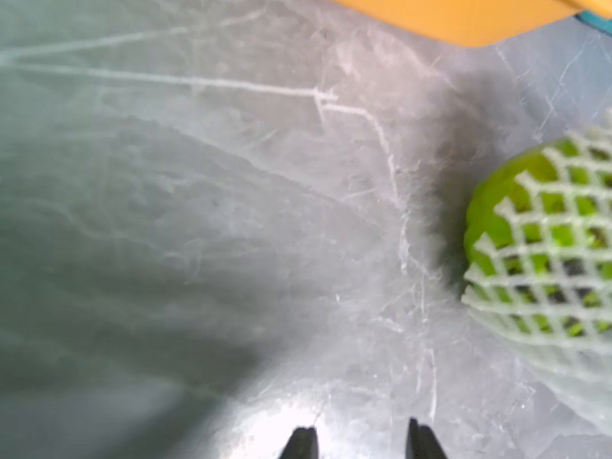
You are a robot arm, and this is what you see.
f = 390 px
If you stretched a string from pixel (x=246, y=331) straight to pixel (x=252, y=264), how long would it be?
18 mm
Next, the distance between pixel (x=109, y=118) and pixel (x=179, y=233).
31 mm
Length of the straight line joining pixel (x=168, y=425) and pixel (x=216, y=225)?
50 mm
Distance of pixel (x=216, y=225) from the lens?
115 mm
